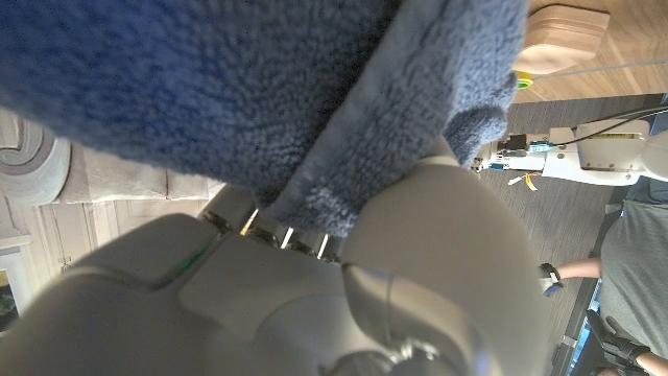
pixel (x=130, y=169) observed depth: 0.52 m.
pixel (x=583, y=288) observed depth: 1.63 m.
pixel (x=564, y=239) observed depth: 1.71 m.
pixel (x=121, y=189) observed depth: 0.52 m.
pixel (x=587, y=256) observed depth: 1.64 m.
